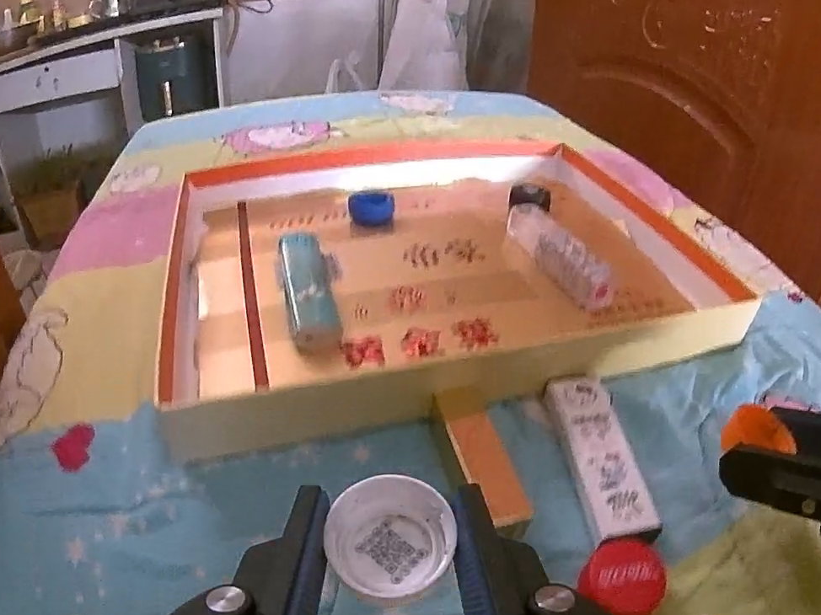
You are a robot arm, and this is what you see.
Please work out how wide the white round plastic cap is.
0.029 m.
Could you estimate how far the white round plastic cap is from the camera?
0.115 m.
